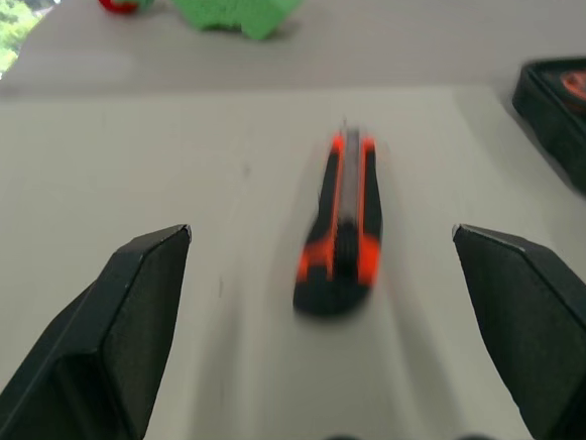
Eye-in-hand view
Question: What's the depth to the knife @ (x=342, y=225)? Give it in m. Round it. Tell me briefly.
Answer: 0.18 metres, roughly.

Question: Can you measure the knife @ (x=342, y=225) to the point at (x=305, y=336)? Give it in m. Round it. Tell me briefly.
Answer: Roughly 0.05 metres in a straight line.

Question: In three-dimensional space, how far apart are the point at (x=276, y=339) and the point at (x=505, y=143)? Give it in m. Round it. Tell me briefly.
Answer: About 0.19 metres.

